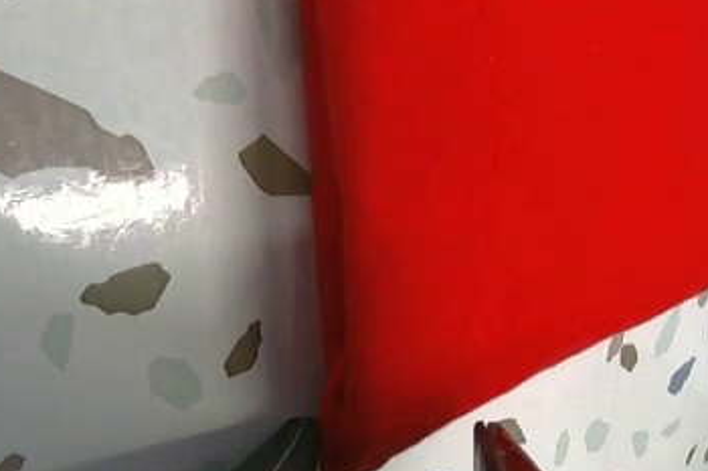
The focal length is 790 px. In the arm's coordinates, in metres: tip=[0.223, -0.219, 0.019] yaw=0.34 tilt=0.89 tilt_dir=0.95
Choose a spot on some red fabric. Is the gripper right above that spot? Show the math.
Red fabric: pixel (589, 31)
Spot straight below the gripper: (381, 428)
Gap right in the picture ~ 0.058 m
Gap up in the picture ~ 0.070 m
Picture right, in the arm's axes = (cos(yaw), sin(yaw)) = (cos(0.34), sin(0.34)) = (0.943, 0.333)
Picture up, in the arm's axes = (-sin(yaw), cos(yaw)) = (-0.333, 0.943)
Move = gap right * picture right + gap up * picture up = 0.058 * (0.943, 0.333) + 0.070 * (-0.333, 0.943) = (0.031, 0.085) m
New position = tip + move = (0.223, -0.219) + (0.031, 0.085) = (0.254, -0.134) m
Length of the move = sqrt(0.031**2 + 0.085**2) = 0.090 m
Lined up (within 0.02 m)? 0.090 >= 0.02, so no
